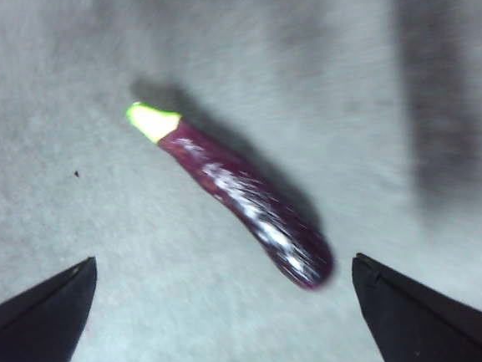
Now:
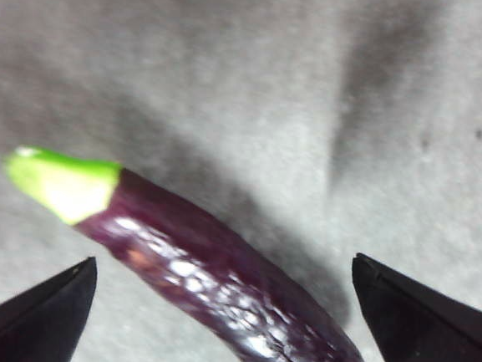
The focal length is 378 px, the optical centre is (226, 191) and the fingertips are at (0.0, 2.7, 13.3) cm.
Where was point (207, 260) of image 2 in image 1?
[226, 163]
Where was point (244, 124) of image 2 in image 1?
[243, 98]
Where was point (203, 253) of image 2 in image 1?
[223, 160]
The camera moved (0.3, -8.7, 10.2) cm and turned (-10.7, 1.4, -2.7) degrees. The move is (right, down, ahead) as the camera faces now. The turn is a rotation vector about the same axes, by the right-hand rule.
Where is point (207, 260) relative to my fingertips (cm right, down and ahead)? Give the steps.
In image 1: (226, 163)
Lens distortion: small
Corrected for the turn = (226, 163) rotated by (10.7, -1.4, 2.7) degrees = (220, 90)
Shift in y = 90 - 260 = -170 px
Pixels from centre = 90 - 191 = -101 px
Depth = (focal length * move down - pixels from centre * move ahead) / shift = (378 * (-8.7) - (-101) * 10.2) / (-170) = (-3288.6 - (-1030.2)) / (-170) = -2258.4 / (-170) = 13.3 cm
Right of the camera = (x - centre x) * depth / focal length = (207 - 226) * 13.3 / 378 = -0.7 cm
Down from the camera = (y - centre y) * depth / focal length = (260 - 191) * 13.3 / 378 = 2.4 cm
From the fingertips = (right, down, depth) - fingertips = (-0.7, 2.4, 13.3) - (0.0, 2.7, 13.3) = (-0.7, -0.3, 0.0) cm
If I closed now, would that point be between the fingertips? yes
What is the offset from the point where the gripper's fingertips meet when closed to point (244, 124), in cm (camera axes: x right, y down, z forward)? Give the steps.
In image 1: (243, 98)
Lens distortion: small
Corrected for the turn = (243, 98) rotated by (10.7, -1.4, 2.7) degrees = (241, 19)
Shift in y = 19 - 124 = -105 px
Pixels from centre = 19 - 191 = -172 px
Depth = (focal length * move down - pixels from centre * move ahead) / shift = (378 * (-8.7) - (-172) * 10.2) / (-105) = (-3288.6 - (-1754.4)) / (-105) = -1534.2 / (-105) = 14.6 cm
Right of the camera = (x - centre x) * depth / focal length = (244 - 226) * 14.6 / 378 = 0.7 cm
Down from the camera = (y - centre y) * depth / focal length = (124 - 191) * 14.6 / 378 = -2.6 cm
From the fingertips = (right, down, depth) - fingertips = (0.7, -2.6, 14.6) - (0.0, 2.7, 13.3) = (0.7, -5.3, 1.3) cm
If I closed now, would that point be between the fingertips? no
